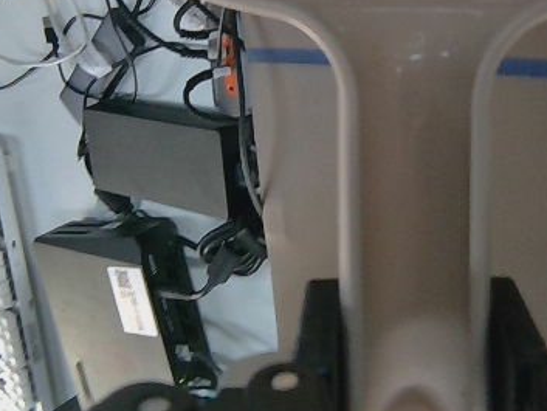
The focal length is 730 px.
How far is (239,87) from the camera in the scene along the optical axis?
599mm

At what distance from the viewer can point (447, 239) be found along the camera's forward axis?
5.69 inches

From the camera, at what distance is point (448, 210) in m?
0.144

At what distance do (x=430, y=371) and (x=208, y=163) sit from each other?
0.513 meters

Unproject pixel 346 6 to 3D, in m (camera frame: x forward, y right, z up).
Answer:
(0.148, 0.015, 0.041)

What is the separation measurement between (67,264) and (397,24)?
0.708 m

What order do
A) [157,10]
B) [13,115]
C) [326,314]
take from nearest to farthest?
1. [326,314]
2. [157,10]
3. [13,115]

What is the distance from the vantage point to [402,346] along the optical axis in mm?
146

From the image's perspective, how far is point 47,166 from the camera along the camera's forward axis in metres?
0.853

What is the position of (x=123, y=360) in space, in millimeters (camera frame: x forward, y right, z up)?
(805, -157, -163)

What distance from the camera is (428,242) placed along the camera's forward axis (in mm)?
145

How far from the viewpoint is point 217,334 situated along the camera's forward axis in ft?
2.592

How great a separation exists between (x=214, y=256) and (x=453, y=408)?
56.9cm

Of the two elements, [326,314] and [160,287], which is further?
[160,287]

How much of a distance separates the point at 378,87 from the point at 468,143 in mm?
22

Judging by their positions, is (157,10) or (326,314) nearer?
(326,314)

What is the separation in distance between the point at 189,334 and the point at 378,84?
2.147 feet

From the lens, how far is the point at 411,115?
0.145 meters

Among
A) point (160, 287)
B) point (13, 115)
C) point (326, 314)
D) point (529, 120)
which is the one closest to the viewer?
point (326, 314)

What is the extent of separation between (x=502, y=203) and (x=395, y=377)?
1.030 feet

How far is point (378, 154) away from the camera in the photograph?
146 millimetres

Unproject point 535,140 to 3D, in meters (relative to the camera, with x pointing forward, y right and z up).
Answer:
(0.403, 0.151, 0.037)
